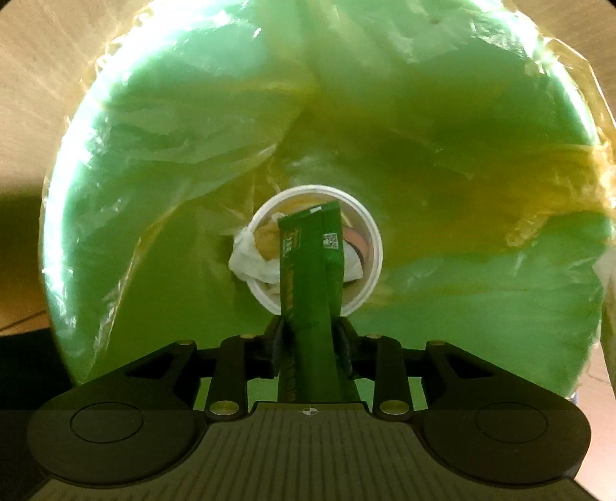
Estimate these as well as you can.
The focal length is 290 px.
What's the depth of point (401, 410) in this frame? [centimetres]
Depth: 5.9 centimetres.
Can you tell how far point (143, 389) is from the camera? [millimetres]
Roughly 61 millimetres from the viewpoint.
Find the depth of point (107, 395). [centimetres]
The depth is 5.5 centimetres.
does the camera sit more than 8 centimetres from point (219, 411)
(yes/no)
No
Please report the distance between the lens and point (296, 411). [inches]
2.4 inches or so.
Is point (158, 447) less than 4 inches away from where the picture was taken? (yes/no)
Yes
